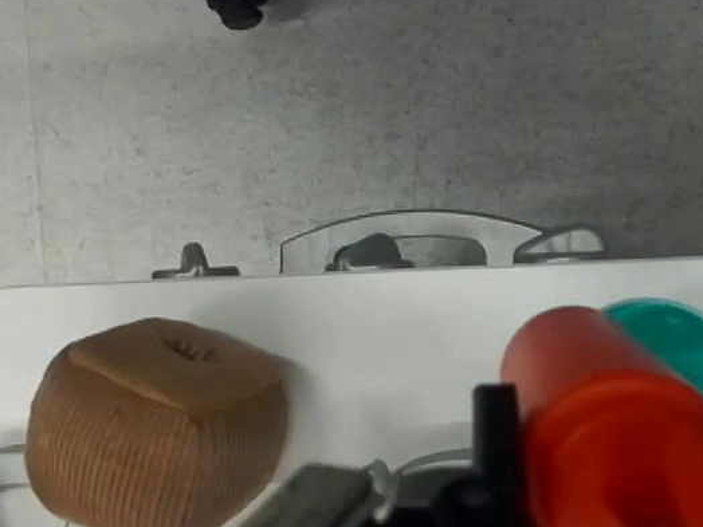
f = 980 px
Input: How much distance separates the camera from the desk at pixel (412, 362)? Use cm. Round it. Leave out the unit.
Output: 32
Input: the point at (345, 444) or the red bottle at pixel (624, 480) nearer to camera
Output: red bottle at pixel (624, 480)
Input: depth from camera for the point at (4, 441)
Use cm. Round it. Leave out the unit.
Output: 38
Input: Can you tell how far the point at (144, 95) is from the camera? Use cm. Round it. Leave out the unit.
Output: 89
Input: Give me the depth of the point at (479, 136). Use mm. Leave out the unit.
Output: 770
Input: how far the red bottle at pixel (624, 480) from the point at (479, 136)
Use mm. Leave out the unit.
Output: 645
